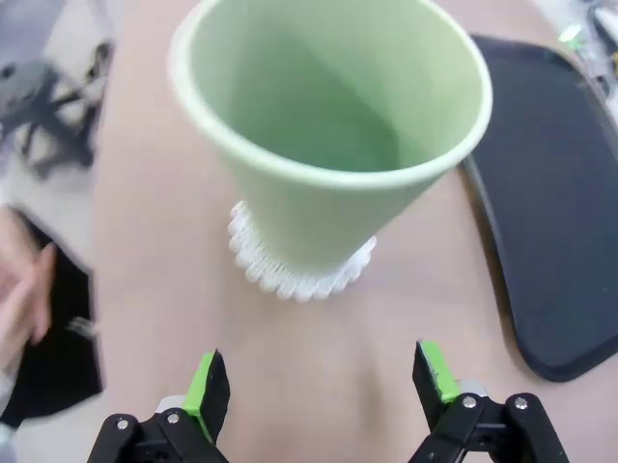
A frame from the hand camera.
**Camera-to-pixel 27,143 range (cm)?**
Approx. 109.0cm.

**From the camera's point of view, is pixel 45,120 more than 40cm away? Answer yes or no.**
Yes.

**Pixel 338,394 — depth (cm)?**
Approx. 20.4cm.

